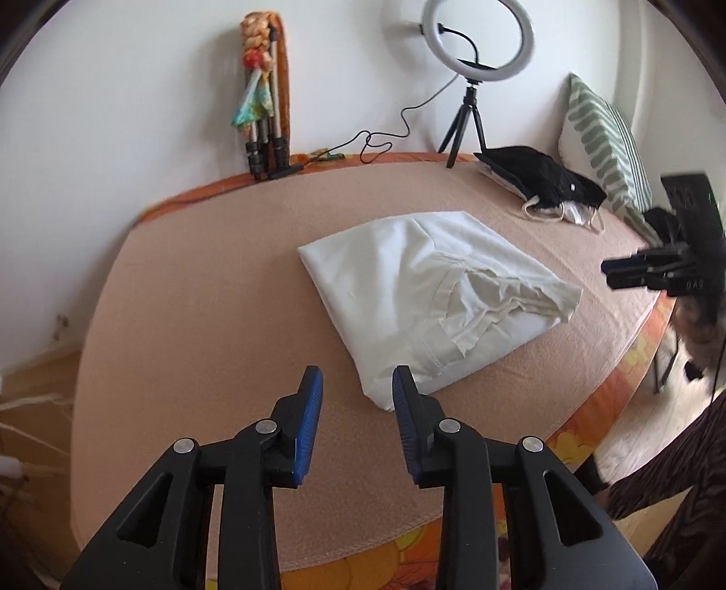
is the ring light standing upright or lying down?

the ring light is standing upright.

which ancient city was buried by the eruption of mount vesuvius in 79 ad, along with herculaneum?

pompeii was buried along with herculaneum.

Give me the range from the camera to the peach blanket seen at <204, 327>. Use cm.

approx. 22.8cm

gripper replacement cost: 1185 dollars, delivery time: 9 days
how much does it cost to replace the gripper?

replacing the gripper costs 1185 dollars.

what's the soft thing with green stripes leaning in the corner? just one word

cushion

How far is the folded tripod seen at <281, 154> from me, looking through this camera (cm)?

approx. 44.5cm

Kindly provide the distance between the white garment seen at <422, 291> and the peach blanket seen at <204, 327>. Use cm.

approx. 19.3cm

Work out how far pixel <537, 403> is from the camera's viewpoint. Use cm.

approx. 17.3cm

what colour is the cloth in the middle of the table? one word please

white

